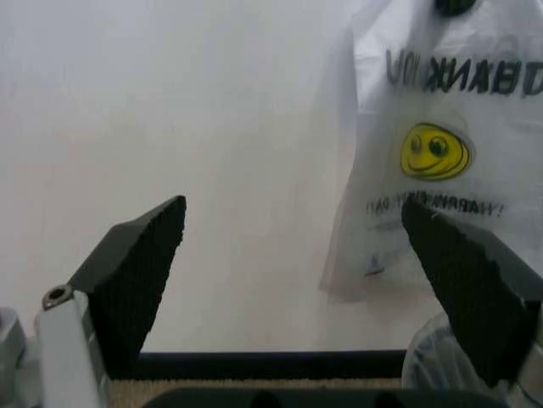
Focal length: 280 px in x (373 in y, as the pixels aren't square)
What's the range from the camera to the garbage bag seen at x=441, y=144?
40.5 centimetres.
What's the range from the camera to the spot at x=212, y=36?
38.4 centimetres.
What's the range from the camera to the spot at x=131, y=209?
45.2 centimetres.
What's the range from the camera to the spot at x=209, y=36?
38.4 centimetres.
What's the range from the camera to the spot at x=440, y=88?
38.8 centimetres.
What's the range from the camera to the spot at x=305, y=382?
54.9 centimetres.
